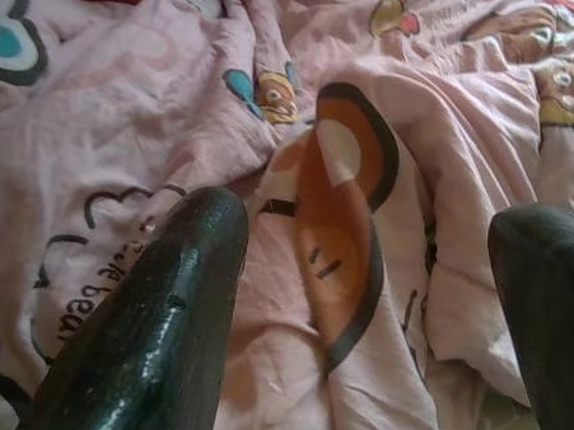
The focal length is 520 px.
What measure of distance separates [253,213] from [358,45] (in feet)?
1.000

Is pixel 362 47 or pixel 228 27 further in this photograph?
pixel 362 47

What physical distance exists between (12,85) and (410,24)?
0.424 meters

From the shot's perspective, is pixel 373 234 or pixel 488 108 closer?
pixel 373 234

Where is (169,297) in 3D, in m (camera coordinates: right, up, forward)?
(-0.015, -0.010, 0.067)

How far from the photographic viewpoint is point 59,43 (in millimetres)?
356

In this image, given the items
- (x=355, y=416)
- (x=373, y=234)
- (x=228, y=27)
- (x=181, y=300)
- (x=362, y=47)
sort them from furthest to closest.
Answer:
(x=362, y=47)
(x=228, y=27)
(x=373, y=234)
(x=355, y=416)
(x=181, y=300)

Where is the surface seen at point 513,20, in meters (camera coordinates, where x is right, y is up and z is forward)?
(0.286, 0.246, 0.611)

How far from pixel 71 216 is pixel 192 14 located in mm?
239

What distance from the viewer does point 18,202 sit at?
11.69 inches

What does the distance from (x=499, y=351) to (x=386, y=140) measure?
136 millimetres

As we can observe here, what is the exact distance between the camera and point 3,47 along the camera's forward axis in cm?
32.6

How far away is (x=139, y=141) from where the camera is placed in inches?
13.58

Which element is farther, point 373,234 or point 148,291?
point 373,234

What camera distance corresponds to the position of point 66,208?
309 mm

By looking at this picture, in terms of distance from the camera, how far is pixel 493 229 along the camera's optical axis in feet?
0.322

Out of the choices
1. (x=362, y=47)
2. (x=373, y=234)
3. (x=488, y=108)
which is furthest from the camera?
(x=362, y=47)

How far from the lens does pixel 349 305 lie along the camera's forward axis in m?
0.262

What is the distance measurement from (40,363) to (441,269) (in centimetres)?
22.9

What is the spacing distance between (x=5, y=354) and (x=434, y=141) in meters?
0.264

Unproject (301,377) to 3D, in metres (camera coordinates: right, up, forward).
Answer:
(0.007, -0.076, 0.242)

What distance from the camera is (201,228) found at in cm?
8.4

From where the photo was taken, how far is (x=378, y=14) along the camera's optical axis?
58.0 cm
